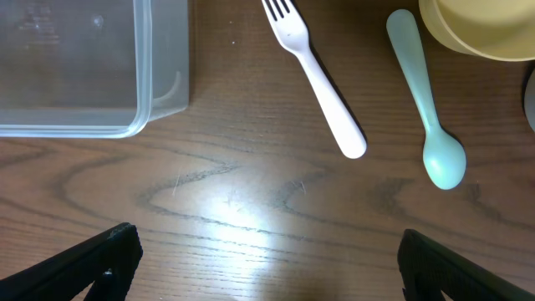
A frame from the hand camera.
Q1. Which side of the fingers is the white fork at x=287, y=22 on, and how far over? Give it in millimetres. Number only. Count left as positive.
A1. -17

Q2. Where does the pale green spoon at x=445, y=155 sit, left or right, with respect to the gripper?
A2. right

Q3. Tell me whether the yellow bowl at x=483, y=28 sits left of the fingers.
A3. nope

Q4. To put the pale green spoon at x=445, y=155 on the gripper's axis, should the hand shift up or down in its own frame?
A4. down

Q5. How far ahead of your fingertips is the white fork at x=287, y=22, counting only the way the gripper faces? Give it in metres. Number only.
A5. 0.179

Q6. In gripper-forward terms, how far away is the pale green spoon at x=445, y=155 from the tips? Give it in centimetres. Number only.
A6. 13.7

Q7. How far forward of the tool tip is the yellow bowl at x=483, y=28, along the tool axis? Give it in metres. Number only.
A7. 0.164

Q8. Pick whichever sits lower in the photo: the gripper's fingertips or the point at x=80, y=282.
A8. the point at x=80, y=282

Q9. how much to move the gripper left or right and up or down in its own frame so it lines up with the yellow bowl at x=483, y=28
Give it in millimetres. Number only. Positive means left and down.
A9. -173, -70

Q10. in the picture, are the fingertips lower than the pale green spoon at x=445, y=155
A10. yep

